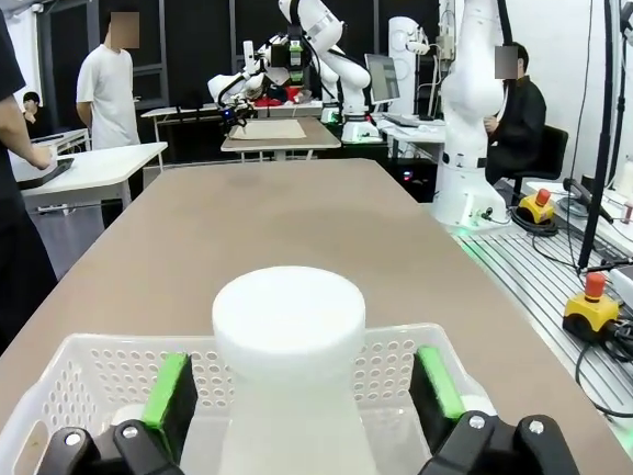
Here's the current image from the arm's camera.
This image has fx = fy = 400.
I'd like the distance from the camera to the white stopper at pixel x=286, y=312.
The photo places the white stopper at pixel x=286, y=312 at a depth of 0.12 m.
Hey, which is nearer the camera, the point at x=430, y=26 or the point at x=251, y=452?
Of the point at x=430, y=26 and the point at x=251, y=452, the camera is closer to the point at x=251, y=452.
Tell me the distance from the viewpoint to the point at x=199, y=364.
Along the camera's viewing axis, the point at x=199, y=364 is 0.27 m out.
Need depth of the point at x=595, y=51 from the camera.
Along the camera's viewing axis, the point at x=595, y=51 is 2.25 m out.
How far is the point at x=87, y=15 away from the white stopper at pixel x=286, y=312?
The point at x=87, y=15 and the white stopper at pixel x=286, y=312 are 5.24 m apart.
